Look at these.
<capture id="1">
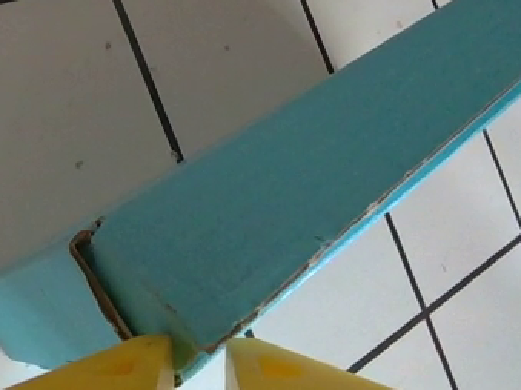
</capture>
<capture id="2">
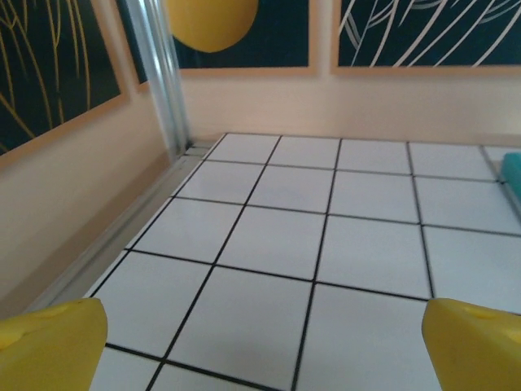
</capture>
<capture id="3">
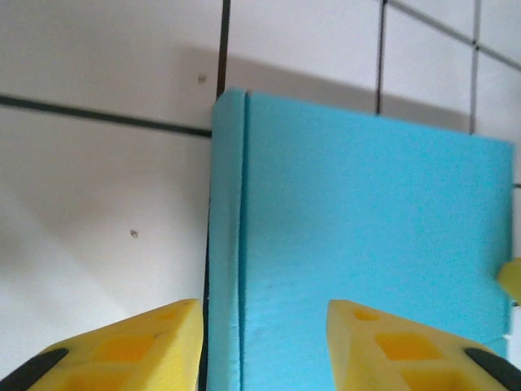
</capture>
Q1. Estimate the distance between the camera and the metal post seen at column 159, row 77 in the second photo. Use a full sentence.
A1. The camera sees the metal post seen at column 159, row 77 in the second photo at a depth of 516 millimetres.

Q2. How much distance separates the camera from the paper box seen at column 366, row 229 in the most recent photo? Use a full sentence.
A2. The z-distance from the camera to the paper box seen at column 366, row 229 in the most recent photo is 151 millimetres.

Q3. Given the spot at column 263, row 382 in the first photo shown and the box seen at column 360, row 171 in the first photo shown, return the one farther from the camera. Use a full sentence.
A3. Of the two, the spot at column 263, row 382 in the first photo shown and the box seen at column 360, row 171 in the first photo shown, the farther is the box seen at column 360, row 171 in the first photo shown.

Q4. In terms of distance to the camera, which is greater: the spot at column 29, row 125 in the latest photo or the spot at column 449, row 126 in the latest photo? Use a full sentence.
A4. Of the spot at column 29, row 125 in the latest photo and the spot at column 449, row 126 in the latest photo, the more remote from the camera is the spot at column 449, row 126 in the latest photo.

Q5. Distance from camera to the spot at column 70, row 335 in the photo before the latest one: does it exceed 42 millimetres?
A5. yes

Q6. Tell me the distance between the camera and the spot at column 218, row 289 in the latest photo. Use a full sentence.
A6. In camera coordinates, the spot at column 218, row 289 in the latest photo has a depth of 129 millimetres.

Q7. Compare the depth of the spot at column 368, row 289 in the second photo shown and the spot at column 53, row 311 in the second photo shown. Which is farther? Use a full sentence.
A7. When the spot at column 368, row 289 in the second photo shown and the spot at column 53, row 311 in the second photo shown are compared by camera distance, the farther is the spot at column 368, row 289 in the second photo shown.

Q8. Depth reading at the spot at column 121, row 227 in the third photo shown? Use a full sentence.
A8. The distance between the lens and the spot at column 121, row 227 in the third photo shown is 126 millimetres.

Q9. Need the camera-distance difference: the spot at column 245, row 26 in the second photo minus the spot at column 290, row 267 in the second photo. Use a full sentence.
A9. The spot at column 245, row 26 in the second photo is more remote from the camera than the spot at column 290, row 267 in the second photo by 159 millimetres.

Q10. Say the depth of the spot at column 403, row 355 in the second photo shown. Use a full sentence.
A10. Along the camera's viewing axis, the spot at column 403, row 355 in the second photo shown is 232 millimetres out.

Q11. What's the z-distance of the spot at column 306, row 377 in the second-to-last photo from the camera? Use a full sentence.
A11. The camera is separated from the spot at column 306, row 377 in the second-to-last photo by 225 millimetres.

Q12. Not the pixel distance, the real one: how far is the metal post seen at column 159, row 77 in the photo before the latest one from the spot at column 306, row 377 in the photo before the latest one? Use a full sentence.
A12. Measured point to point, the metal post seen at column 159, row 77 in the photo before the latest one and the spot at column 306, row 377 in the photo before the latest one are 474 millimetres apart.

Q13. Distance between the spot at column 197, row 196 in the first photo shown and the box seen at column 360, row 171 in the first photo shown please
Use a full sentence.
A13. Going straight from the spot at column 197, row 196 in the first photo shown to the box seen at column 360, row 171 in the first photo shown covers 31 millimetres.

